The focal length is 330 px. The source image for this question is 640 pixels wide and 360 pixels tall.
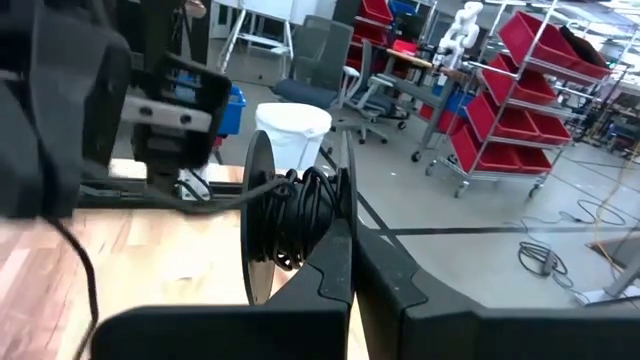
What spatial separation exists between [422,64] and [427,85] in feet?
0.877

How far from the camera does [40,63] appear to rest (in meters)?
0.098

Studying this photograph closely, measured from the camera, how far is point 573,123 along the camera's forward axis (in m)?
3.264

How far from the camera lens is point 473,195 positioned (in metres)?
3.020

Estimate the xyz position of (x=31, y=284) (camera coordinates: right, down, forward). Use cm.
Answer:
(-35.4, 12.5, 39.1)

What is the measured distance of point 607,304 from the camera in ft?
6.493

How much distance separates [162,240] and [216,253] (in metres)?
0.087

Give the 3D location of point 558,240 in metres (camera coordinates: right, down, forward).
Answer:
(1.959, 0.486, 2.649)

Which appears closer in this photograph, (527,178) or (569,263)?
(569,263)

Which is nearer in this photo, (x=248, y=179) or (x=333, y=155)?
(x=248, y=179)

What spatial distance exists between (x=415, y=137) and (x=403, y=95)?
0.560m

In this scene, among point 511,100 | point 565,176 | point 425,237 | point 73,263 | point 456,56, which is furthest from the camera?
point 565,176

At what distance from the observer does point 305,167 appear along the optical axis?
1959mm

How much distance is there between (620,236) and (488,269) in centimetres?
195.2

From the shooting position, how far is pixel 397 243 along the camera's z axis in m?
2.034

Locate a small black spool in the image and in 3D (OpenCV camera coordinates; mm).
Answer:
[295, 216], at (-10, 14, 127)

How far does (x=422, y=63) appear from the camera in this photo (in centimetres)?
348.4

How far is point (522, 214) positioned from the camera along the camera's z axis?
115.61 inches
